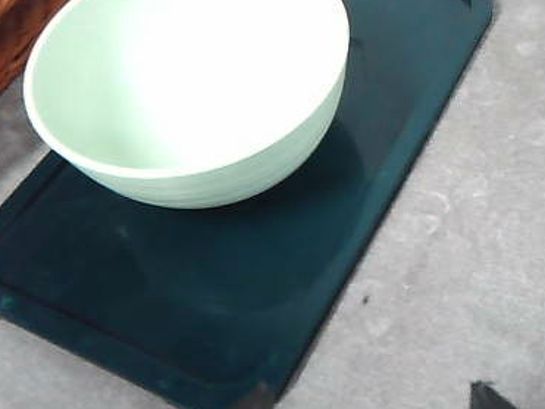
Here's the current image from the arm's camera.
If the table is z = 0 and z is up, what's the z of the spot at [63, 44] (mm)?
60
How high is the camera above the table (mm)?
250
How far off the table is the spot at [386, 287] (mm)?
0
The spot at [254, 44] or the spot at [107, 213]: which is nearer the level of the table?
spot at [107, 213]
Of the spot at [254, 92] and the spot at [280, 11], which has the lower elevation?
spot at [254, 92]
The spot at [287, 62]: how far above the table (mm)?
29
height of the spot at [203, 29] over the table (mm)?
36
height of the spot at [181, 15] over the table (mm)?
43
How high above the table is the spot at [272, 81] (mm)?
21
